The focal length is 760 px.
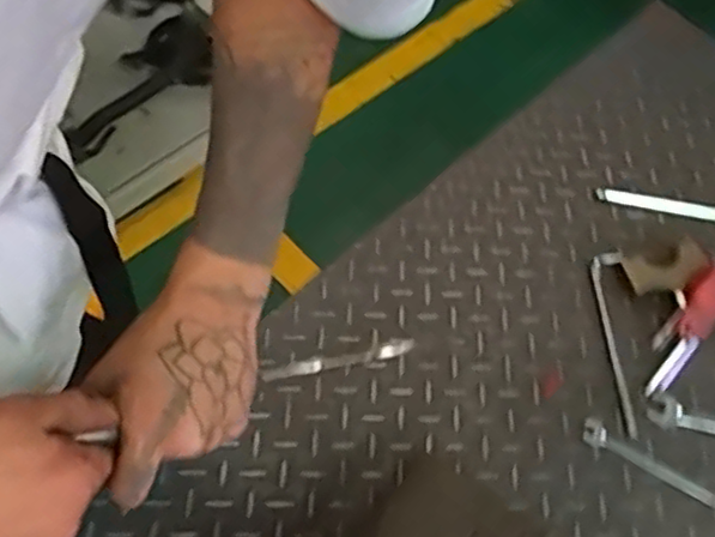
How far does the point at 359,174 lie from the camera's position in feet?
4.40

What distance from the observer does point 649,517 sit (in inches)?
28.02

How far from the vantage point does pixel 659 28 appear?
3.326 ft

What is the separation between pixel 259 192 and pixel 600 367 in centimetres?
49.2

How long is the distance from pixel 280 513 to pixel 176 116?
1159 mm

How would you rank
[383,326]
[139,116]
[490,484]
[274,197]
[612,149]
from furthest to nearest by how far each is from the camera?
[139,116] > [612,149] > [383,326] > [490,484] > [274,197]

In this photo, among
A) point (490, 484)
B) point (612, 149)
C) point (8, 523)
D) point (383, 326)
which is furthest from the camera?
point (612, 149)

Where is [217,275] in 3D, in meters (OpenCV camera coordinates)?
(-0.079, 0.004, 0.433)

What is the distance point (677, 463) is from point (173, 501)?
0.48m

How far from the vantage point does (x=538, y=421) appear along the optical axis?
2.488 feet

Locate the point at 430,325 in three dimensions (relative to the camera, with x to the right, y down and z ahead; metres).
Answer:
(0.077, 0.060, 0.803)

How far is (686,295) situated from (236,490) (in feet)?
1.67

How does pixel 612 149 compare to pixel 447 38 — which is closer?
pixel 612 149

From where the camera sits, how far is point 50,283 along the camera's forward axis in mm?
454

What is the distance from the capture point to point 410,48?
193.1cm

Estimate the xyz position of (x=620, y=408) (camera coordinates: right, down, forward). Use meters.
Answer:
(0.267, 0.142, 0.765)

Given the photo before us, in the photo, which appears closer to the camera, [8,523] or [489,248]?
[8,523]

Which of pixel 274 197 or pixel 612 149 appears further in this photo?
pixel 612 149

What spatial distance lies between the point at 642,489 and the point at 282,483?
345 mm

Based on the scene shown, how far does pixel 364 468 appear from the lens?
72.8cm

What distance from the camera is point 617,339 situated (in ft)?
2.62

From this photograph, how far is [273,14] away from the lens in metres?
0.40

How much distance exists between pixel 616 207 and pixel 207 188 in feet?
1.96
